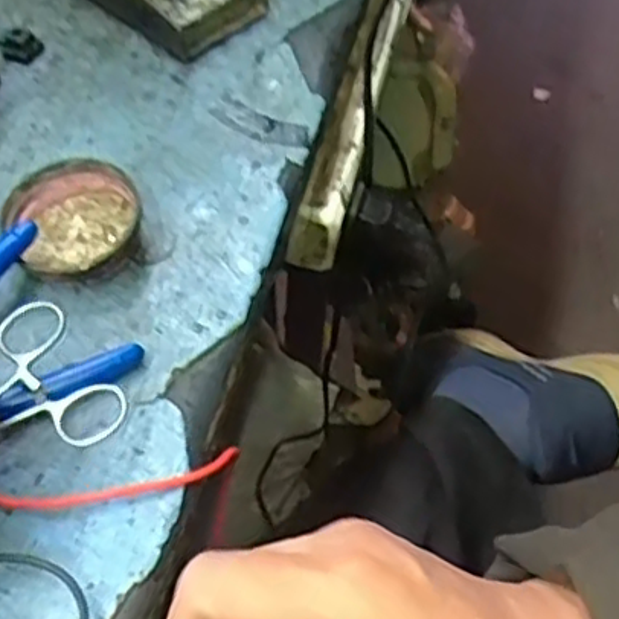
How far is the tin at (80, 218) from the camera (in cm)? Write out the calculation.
Opposite edges: (0, 218), (141, 218)
Physical span ≈ 6.5 cm
Span in the image = 141 - 0 = 141 px
Focal length ≈ 880 px
Depth = focal length * physical span / span in the image = 880 * 6.5 / 141 = 40.6 cm
